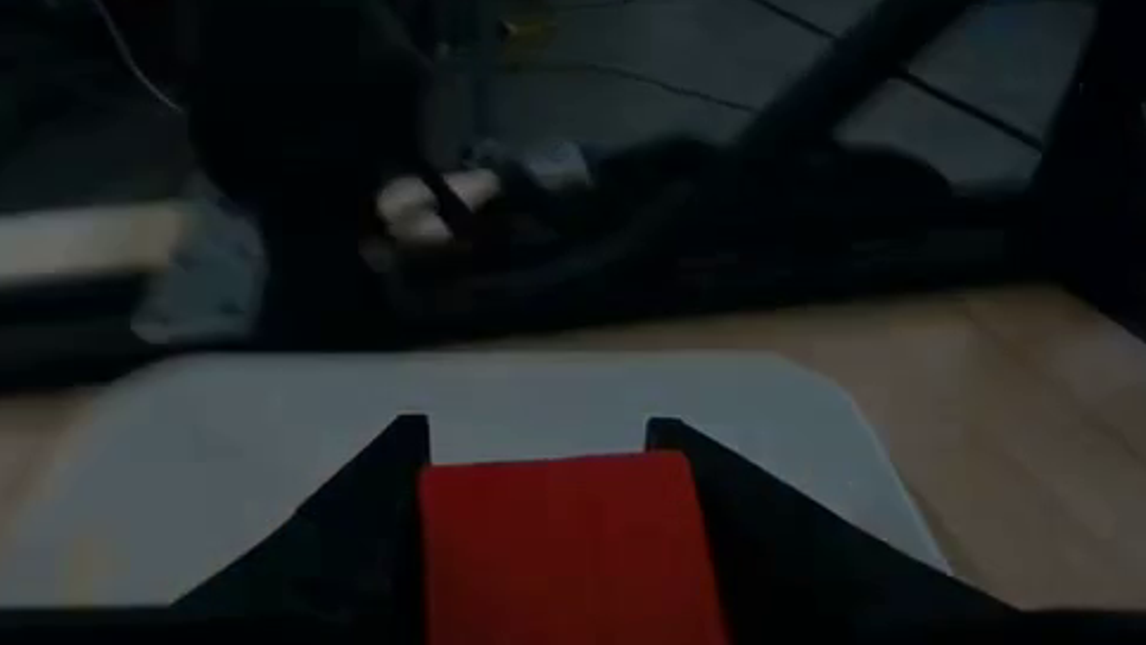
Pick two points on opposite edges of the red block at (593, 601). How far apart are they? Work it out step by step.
True span ≈ 2.8 cm
Opposite edges: (425, 605), (719, 599)
Span in the image = √((719 − 425)² + (605 − 599)²) = 294 px
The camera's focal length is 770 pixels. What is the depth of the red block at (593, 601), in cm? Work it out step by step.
Distance from the camera = focal length × true span / span in the image = 770 × 2.8 / 294 = 7.3 cm
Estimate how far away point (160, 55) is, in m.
2.693
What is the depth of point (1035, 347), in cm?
34.1
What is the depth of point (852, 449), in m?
0.185
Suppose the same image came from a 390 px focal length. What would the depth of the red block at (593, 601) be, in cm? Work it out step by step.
Distance from the camera = focal length × true span / span in the image = 390 × 2.8 / 294 = 3.7 cm
